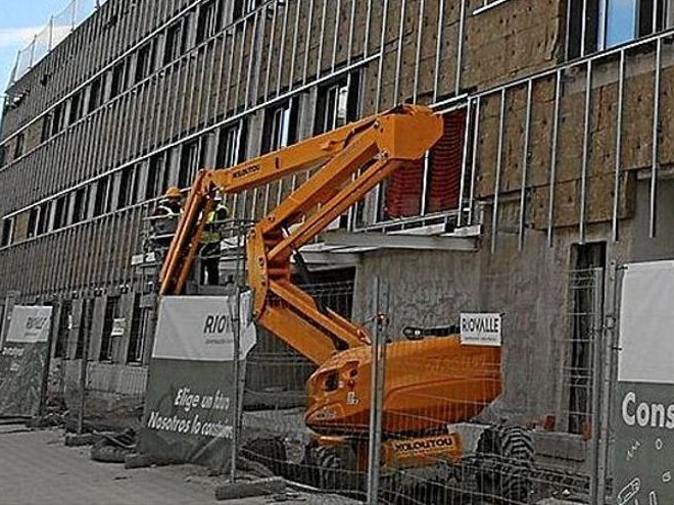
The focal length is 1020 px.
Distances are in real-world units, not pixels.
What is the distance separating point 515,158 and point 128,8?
71.0ft

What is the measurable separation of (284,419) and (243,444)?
2.28 feet

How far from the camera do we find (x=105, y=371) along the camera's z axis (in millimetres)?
17505

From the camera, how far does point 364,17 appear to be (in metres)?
17.5

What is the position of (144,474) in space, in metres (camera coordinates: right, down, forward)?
(-2.11, 2.44, 11.20)

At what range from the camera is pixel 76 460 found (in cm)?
1264

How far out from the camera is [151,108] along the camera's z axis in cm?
2772

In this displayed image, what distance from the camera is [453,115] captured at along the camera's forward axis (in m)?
14.7

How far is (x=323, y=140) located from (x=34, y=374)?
7178 mm

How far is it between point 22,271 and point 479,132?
1078 inches

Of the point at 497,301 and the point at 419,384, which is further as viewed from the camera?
the point at 497,301

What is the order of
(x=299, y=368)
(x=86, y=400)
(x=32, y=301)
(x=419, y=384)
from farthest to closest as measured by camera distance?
(x=32, y=301), (x=86, y=400), (x=299, y=368), (x=419, y=384)

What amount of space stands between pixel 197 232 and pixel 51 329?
3.94m

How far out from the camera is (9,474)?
11.5 metres

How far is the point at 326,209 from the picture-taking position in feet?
38.6

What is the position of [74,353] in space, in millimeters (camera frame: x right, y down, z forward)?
(-4454, 1712, 17353)

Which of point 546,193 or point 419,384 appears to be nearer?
point 419,384

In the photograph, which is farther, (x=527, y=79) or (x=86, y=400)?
(x=86, y=400)

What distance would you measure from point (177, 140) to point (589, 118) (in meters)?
15.3

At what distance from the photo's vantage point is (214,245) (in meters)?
14.0

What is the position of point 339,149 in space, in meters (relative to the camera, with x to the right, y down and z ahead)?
(0.03, -1.21, 11.95)

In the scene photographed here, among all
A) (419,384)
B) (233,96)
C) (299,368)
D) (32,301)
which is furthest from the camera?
(32,301)

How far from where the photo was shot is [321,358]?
1106 cm
